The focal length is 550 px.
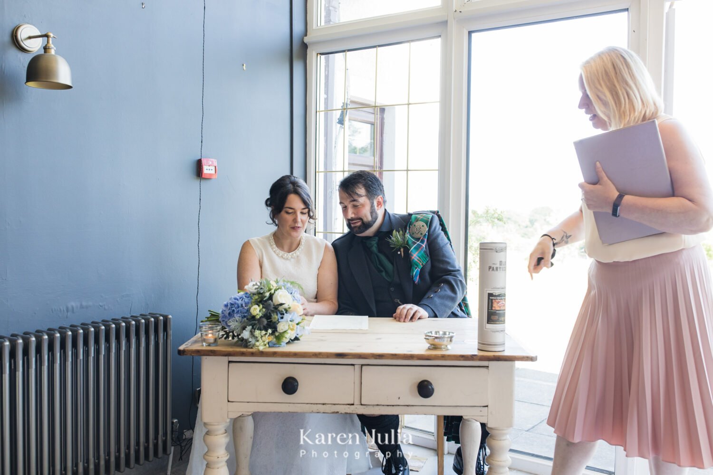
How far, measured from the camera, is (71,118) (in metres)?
2.03

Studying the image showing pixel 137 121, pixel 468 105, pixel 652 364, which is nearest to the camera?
pixel 652 364

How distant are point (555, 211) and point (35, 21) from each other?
2.30 meters

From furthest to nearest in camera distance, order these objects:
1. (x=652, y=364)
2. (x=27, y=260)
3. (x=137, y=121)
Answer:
(x=137, y=121), (x=27, y=260), (x=652, y=364)

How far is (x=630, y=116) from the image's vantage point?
60.5 inches

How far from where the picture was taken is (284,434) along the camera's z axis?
213 centimetres

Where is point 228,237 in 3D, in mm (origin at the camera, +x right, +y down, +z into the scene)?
(-668, 1, 2863)

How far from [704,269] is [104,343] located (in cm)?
200

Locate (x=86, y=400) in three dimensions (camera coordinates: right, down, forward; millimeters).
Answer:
(-979, 591, 1983)

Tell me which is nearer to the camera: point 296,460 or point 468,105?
point 296,460

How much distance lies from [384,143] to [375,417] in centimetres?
155

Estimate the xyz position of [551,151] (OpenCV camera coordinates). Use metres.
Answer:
(0.94, -0.42, 2.65)

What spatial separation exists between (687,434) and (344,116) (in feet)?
7.81

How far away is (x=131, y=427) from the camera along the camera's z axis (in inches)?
84.7

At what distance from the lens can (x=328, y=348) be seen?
60.4 inches

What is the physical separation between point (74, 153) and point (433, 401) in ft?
5.16

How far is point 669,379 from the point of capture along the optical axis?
1477 mm

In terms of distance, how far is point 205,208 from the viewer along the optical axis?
2.69 metres

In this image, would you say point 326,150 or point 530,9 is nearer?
point 530,9

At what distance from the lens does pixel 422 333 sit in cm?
175

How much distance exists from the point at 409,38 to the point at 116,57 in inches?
61.1

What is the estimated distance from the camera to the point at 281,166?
3.21 meters

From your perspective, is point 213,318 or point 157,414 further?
point 157,414
